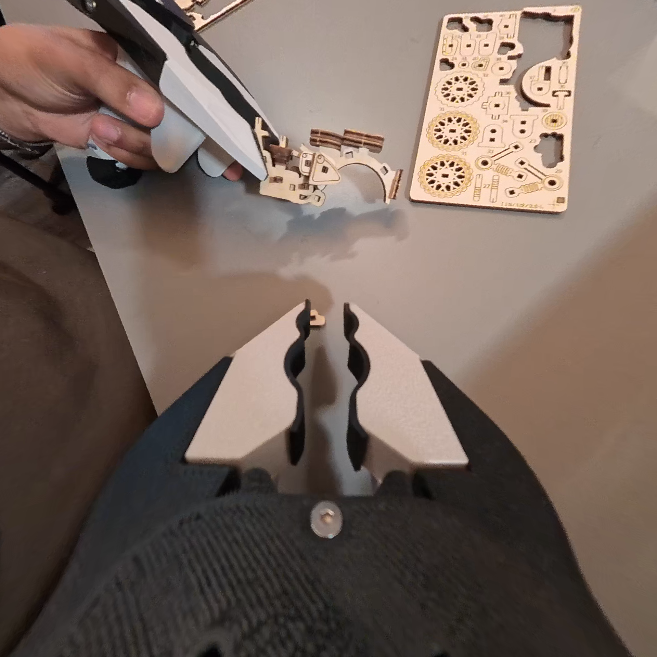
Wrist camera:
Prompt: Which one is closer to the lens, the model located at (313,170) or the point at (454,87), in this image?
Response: The model located at (313,170)

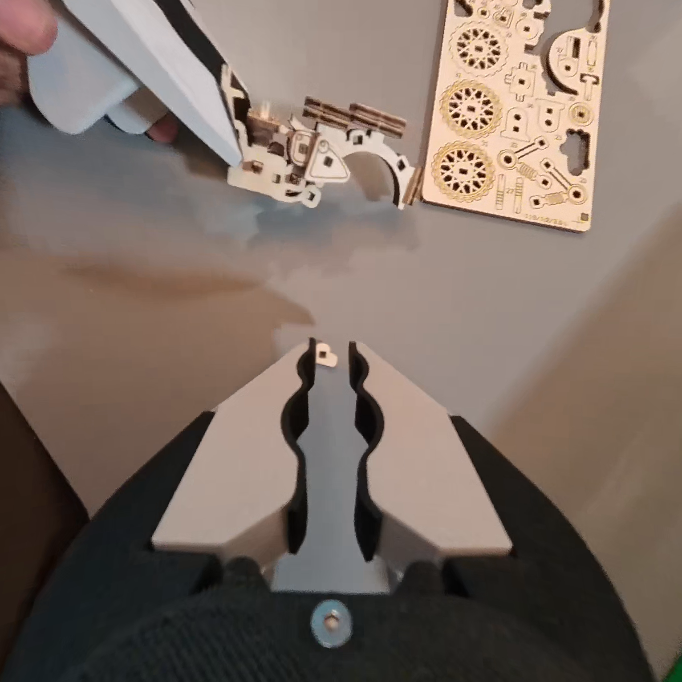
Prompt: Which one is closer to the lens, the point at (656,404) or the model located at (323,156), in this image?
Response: The model located at (323,156)

